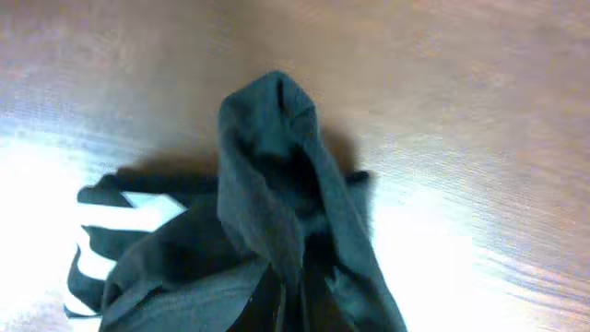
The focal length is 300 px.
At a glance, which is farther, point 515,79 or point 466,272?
point 466,272

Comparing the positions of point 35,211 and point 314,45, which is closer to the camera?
point 314,45

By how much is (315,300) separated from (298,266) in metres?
0.021

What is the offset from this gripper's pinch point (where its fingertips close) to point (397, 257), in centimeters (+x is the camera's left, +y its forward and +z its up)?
(-7.8, 12.5, -3.3)

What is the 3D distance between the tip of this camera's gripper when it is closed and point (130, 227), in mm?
117

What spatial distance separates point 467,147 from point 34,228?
308mm

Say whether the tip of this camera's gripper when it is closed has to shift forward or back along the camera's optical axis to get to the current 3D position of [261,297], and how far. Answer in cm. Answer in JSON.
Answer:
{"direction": "back", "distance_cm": 2.8}

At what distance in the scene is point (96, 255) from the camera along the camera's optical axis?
0.168 meters

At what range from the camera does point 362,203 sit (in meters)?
0.206

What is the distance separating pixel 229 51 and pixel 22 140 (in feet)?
0.491

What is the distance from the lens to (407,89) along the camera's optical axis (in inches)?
7.54

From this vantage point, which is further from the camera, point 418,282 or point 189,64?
point 418,282

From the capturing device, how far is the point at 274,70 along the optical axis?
0.185 m

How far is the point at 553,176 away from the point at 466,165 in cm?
6.3

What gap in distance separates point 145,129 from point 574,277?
33.1 cm

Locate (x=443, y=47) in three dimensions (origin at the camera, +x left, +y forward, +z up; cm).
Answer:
(-9.5, 18.6, 7.4)

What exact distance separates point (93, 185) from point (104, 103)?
0.189 ft

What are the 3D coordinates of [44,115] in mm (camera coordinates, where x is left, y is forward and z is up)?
(161, 192, 32)

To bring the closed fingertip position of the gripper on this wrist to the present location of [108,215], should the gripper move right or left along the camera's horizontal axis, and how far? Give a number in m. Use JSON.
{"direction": "left", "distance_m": 0.104}

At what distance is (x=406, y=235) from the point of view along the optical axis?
0.707ft

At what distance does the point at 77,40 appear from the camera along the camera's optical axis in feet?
0.595

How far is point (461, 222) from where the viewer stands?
0.701 ft

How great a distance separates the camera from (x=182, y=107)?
0.630 feet

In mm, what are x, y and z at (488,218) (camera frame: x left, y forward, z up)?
(-141, 213, -38)

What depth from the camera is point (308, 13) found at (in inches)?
7.09
